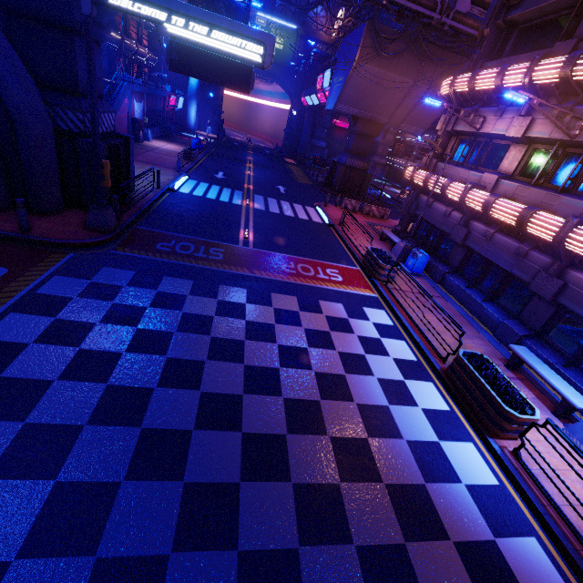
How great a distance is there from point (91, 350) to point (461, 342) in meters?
9.70

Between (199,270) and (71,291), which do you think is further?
(199,270)

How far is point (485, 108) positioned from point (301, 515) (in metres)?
18.0

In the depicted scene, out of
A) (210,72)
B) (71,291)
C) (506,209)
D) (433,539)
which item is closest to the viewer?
(433,539)

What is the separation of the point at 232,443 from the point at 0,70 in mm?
12492

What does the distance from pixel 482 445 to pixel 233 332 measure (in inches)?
268

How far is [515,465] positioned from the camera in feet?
21.1

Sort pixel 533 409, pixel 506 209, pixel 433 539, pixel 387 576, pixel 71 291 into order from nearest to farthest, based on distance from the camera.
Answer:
pixel 387 576
pixel 433 539
pixel 533 409
pixel 71 291
pixel 506 209

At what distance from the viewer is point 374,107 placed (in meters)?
28.4

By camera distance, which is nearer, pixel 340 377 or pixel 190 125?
pixel 340 377

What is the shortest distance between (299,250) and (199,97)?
160ft

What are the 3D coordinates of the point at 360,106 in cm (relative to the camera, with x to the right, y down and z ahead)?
(668, -1801, 2833)

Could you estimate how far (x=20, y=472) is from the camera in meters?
4.32

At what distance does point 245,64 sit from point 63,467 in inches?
432

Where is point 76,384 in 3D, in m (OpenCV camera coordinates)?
(-4.21, 1.83, 5.70)

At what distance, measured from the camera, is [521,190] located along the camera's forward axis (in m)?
11.6

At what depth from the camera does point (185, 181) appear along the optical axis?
2073 cm

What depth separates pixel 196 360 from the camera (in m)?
6.99

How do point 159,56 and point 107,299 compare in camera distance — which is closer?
point 107,299

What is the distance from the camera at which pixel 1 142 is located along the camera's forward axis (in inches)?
385

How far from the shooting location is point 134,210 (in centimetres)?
1337

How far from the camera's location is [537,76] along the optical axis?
10.8 metres

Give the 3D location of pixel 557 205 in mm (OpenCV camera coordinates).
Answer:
(9280, -3008, 10188)
